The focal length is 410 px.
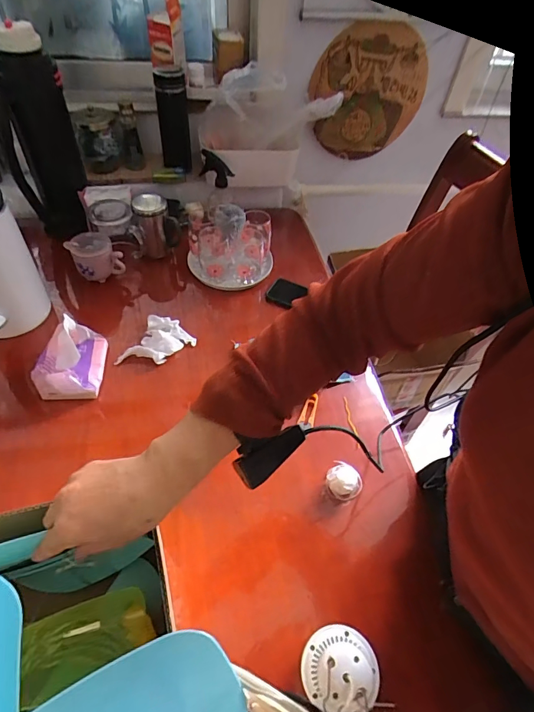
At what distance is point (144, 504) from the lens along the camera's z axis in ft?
1.087

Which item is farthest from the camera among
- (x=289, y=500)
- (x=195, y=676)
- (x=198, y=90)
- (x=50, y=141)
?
(x=198, y=90)

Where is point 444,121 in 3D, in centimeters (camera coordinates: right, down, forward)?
(49.4, -65.3, 115.2)

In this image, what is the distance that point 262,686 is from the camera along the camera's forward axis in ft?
1.156

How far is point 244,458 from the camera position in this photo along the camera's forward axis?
37.3 cm

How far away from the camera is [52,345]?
662 millimetres

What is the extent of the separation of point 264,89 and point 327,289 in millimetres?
755

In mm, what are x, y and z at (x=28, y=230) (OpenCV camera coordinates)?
(-603, -317, 1047)

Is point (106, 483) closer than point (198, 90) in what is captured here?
Yes

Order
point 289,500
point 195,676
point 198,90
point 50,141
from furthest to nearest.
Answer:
point 198,90, point 50,141, point 289,500, point 195,676

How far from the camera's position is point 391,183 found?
123.4cm

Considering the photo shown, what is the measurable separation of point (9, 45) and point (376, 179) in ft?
3.011

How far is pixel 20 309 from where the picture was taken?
813mm

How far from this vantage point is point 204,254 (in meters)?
0.912

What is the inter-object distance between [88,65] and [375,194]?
827 mm

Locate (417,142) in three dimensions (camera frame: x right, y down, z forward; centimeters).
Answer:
(42.7, -60.6, 117.9)

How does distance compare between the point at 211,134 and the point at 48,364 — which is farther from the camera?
the point at 211,134

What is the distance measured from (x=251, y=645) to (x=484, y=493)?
351 mm

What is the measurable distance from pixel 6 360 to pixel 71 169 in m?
0.493

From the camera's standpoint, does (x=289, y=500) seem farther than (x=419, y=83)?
No

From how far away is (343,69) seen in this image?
105.2 cm

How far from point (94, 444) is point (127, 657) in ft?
1.310

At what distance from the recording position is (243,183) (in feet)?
3.363
